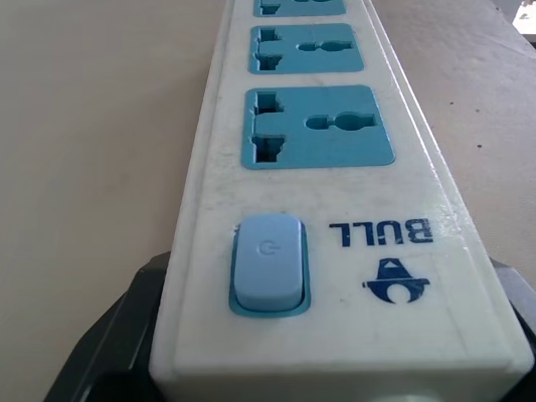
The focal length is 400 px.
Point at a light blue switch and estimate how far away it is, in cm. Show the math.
Pixel: (268, 274)
Opposite edges: (234, 262), (303, 262)
Size in the image = 303 - 234 = 69 px
Real size: about 1.1 cm
Depth = focal length * real size / size in the image = 400 * 1.1 / 69 = 6.4 cm
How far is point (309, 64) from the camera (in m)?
0.111
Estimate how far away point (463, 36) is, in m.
0.209
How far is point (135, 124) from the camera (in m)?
0.155
